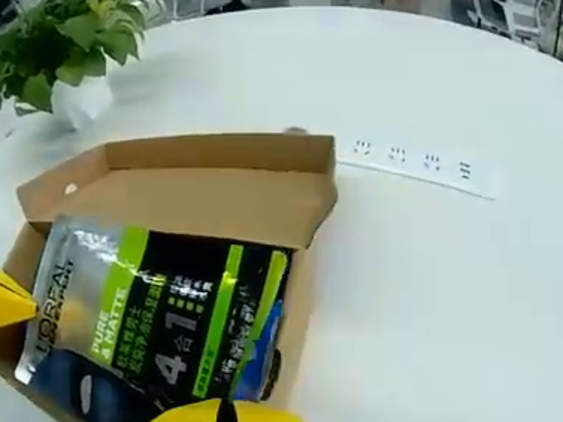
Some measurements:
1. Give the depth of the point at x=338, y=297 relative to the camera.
Somewhere near 25.5 centimetres.
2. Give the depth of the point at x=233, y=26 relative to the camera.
Somewhere near 72.5 centimetres.
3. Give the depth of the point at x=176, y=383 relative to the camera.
Somewhere near 11.9 centimetres.
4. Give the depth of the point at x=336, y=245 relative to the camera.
Somewhere near 28.6 centimetres.
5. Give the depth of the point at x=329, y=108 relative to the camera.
Somewhere near 41.7 centimetres.
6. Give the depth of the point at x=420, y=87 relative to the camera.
Somewhere near 43.0 centimetres.
